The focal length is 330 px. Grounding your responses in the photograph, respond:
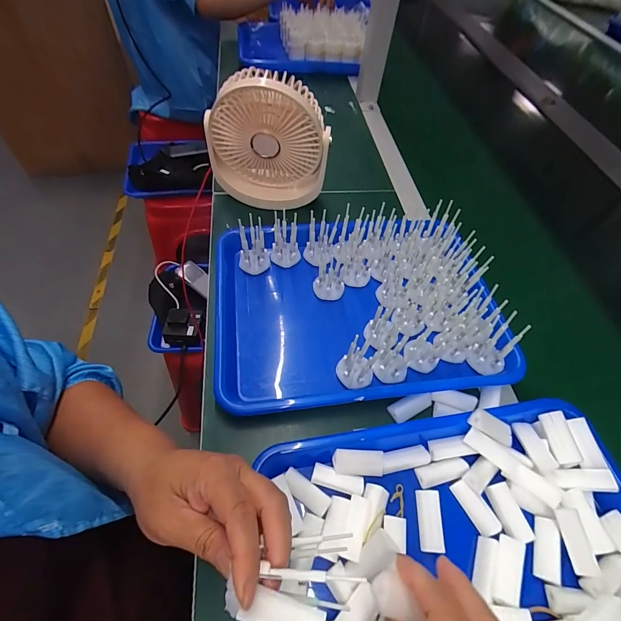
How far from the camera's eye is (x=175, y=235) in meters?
0.95

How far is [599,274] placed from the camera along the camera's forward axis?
1.33 m

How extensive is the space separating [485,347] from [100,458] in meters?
0.38

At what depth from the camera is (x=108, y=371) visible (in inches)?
14.76

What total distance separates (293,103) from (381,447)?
38.7cm

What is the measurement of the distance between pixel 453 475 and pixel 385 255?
0.26m

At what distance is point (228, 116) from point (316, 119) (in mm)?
109

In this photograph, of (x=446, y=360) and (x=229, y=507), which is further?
(x=446, y=360)

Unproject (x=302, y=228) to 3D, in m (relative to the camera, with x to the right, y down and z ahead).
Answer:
(-0.011, -0.112, 0.456)

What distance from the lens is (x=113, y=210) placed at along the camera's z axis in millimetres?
1448

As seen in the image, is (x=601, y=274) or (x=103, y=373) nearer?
(x=103, y=373)

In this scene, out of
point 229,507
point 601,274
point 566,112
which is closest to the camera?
point 229,507

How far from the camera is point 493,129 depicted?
1114 mm

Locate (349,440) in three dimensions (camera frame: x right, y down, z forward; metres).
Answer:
(0.036, 0.119, 0.306)

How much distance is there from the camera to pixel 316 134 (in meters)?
0.42

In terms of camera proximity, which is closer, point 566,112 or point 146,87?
point 146,87

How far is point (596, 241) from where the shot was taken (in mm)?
1203

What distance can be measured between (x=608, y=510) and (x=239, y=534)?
1.052ft

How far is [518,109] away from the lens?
1137mm

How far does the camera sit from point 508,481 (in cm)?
30.7

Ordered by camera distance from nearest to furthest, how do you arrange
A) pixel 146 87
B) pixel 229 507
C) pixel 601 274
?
1. pixel 229 507
2. pixel 146 87
3. pixel 601 274

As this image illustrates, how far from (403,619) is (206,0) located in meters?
1.22

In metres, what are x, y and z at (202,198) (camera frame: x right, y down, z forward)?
(-0.278, -0.286, 0.855)
